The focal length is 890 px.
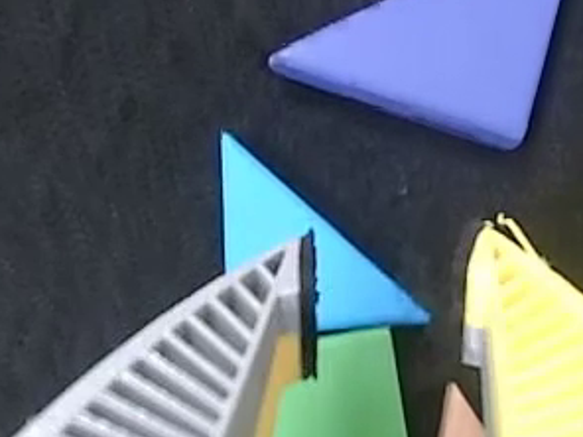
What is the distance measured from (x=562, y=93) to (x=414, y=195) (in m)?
0.035

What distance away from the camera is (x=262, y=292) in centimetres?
12.0

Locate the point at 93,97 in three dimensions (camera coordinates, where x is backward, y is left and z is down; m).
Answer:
(-0.165, 0.036, -0.022)

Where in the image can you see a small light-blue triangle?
(292, 239)

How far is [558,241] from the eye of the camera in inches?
6.37

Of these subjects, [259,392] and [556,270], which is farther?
[556,270]

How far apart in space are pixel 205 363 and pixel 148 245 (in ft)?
0.200

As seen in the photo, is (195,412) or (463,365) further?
(463,365)

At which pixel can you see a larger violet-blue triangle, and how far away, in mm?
[442,44], 159 mm

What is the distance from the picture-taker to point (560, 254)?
16.1 cm

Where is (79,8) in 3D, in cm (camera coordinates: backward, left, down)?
(-16.7, 3.9, -3.9)

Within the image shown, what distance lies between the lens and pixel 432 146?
0.164 m

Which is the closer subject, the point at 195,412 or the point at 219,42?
the point at 195,412

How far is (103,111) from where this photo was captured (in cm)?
16.5

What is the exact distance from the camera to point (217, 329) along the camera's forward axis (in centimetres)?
11.3

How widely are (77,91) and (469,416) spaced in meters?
0.089

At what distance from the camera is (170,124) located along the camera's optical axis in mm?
164

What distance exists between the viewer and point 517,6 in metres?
0.160

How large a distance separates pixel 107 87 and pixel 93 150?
0.012m
